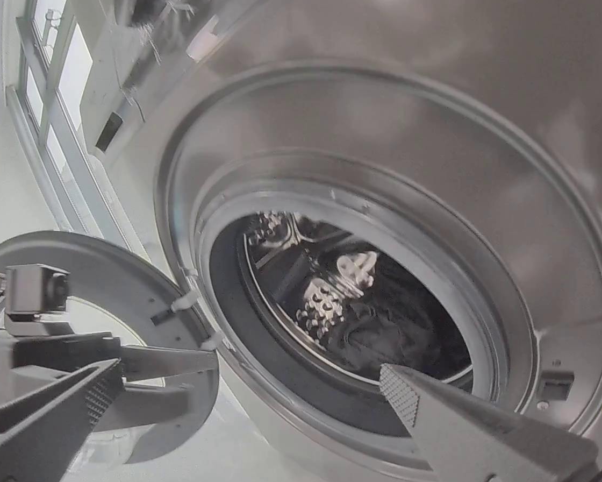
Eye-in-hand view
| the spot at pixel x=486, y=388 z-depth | 16.3 cm |
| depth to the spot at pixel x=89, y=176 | 192.8 cm |
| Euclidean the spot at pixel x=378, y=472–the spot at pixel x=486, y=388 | 26.6 cm |
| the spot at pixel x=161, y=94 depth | 18.5 cm |
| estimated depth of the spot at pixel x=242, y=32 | 12.5 cm |
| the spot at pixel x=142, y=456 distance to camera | 37.0 cm |
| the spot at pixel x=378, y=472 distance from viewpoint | 31.8 cm |
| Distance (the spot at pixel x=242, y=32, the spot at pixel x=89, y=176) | 256.5 cm |
